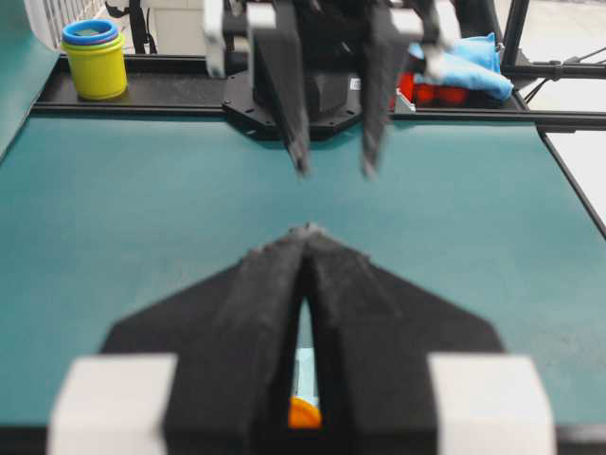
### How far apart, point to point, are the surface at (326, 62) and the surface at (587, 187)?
504 mm.

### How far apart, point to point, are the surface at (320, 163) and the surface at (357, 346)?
620 mm.

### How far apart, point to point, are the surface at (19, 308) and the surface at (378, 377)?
501 mm.

